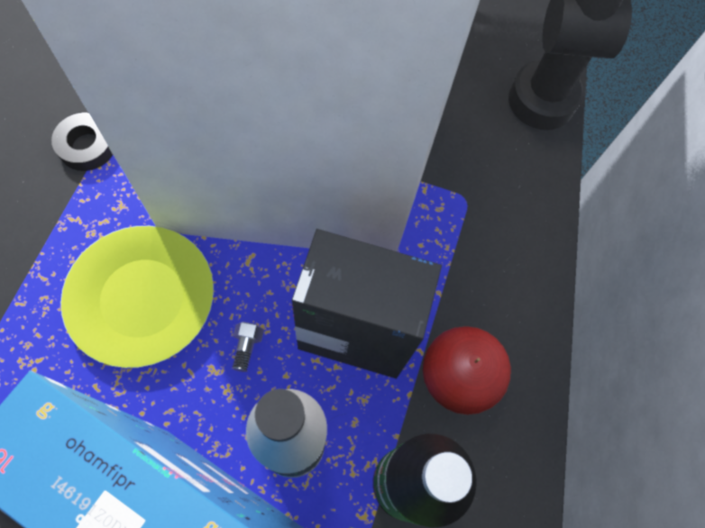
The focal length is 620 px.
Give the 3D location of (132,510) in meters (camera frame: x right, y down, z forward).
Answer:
(-0.101, 0.113, 0.283)

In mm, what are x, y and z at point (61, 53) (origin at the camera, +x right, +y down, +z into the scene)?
(-185, -134, 393)

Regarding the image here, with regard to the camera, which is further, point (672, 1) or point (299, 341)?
point (672, 1)

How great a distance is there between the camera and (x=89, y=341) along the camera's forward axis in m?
0.60

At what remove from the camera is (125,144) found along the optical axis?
0.49 meters

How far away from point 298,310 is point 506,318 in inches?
10.20

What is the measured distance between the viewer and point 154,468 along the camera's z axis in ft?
0.95

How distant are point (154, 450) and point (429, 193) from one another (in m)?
0.44

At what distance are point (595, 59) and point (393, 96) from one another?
1.75m

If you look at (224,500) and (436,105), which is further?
(436,105)

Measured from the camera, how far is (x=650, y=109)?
1111 millimetres

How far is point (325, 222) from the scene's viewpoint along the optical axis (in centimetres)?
59.3

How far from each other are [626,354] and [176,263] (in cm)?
76.1

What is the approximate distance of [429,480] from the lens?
396mm

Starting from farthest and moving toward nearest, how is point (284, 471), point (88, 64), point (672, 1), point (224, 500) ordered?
point (672, 1), point (284, 471), point (88, 64), point (224, 500)

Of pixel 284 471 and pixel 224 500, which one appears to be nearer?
pixel 224 500

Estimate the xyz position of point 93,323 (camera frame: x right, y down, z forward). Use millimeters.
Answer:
(-256, 58, 609)

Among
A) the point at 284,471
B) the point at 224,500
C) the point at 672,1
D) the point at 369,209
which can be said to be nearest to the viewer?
the point at 224,500

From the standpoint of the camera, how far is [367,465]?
58.4cm

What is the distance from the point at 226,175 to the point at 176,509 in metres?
0.31

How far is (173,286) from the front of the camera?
63.2cm

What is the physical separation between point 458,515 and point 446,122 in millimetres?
452

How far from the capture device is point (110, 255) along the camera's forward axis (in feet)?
2.08
